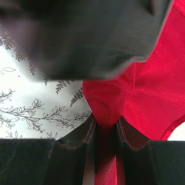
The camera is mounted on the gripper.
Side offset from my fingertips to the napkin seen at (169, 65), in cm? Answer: 6.2 cm to the right
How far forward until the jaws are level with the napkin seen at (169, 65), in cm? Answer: Approx. 3.6 cm
